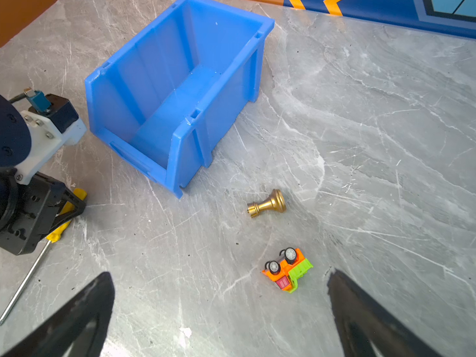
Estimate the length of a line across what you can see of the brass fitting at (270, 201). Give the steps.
Actual size ≈ 4.5 cm
Opposite edges: (248, 205), (284, 199)
Size in the image = sqrt((284 - 248)^2 + (205 - 199)^2) = 36 px
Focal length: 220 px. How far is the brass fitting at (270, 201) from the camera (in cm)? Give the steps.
Distance = focal length * actual size / size in the image = 220 * 4.5 / 36 = 27.5 cm
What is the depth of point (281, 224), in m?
0.279
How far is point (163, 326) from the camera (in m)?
0.241
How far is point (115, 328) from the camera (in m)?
0.243
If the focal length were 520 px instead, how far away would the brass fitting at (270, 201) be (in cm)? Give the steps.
Distance = focal length * actual size / size in the image = 520 * 4.5 / 36 = 65.0 cm
